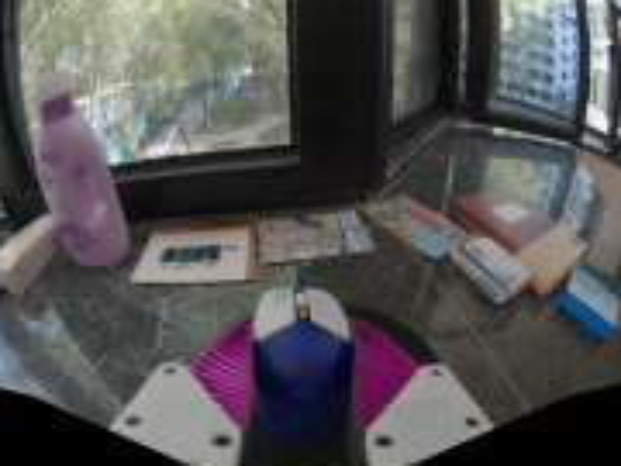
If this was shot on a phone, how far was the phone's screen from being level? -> 54°
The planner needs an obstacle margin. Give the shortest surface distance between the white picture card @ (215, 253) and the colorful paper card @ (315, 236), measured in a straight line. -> 9 mm
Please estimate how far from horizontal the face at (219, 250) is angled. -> 0°
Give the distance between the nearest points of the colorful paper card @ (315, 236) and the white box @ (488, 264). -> 102 mm
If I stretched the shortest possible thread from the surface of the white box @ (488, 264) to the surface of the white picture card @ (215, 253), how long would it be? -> 245 mm
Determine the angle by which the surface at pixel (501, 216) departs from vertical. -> 89°
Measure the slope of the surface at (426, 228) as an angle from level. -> 0°
